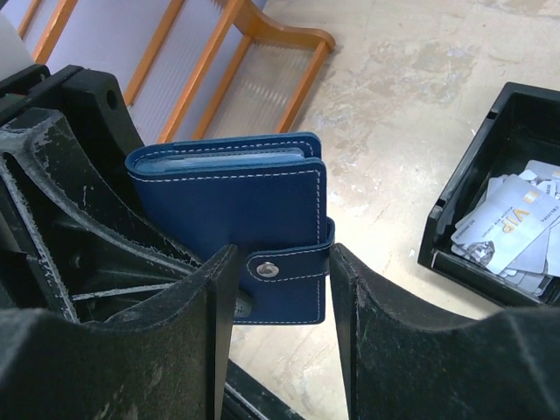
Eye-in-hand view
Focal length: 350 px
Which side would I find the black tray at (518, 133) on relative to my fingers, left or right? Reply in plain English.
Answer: For alignment with the black tray at (518, 133), the direction of travel is right.
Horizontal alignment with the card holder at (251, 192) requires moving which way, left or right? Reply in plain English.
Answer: The card holder at (251, 192) lies to the gripper's left.
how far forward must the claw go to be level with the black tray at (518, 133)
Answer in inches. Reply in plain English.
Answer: Counting only the direction the gripper points, the black tray at (518, 133) is ahead of the jaw tips by 7.6in.
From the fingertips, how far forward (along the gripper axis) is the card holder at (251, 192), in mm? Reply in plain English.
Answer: To be level with the card holder at (251, 192), the gripper must still advance 5mm.
